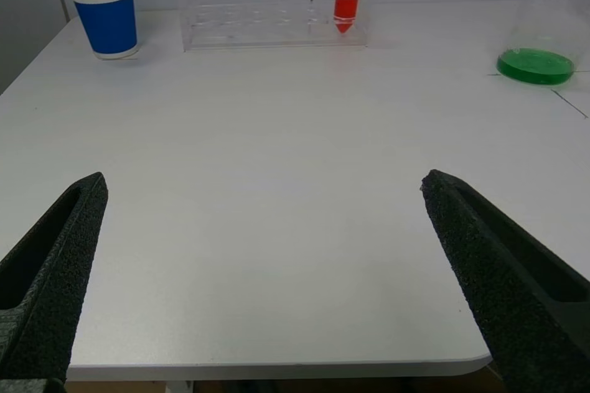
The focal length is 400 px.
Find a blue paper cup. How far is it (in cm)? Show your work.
Position in the image: (107, 9)
Edges: (80, 17), (133, 13)
Apparent size = √((133 - 80)² + (17 - 13)²) = 53 px
Actual size ≈ 6.4 cm
Depth = focal length · actual size / apparent size = 400 · 6.4 / 53 = 48.3 cm
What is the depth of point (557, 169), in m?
0.318
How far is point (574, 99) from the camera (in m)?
0.393
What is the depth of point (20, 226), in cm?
29.6
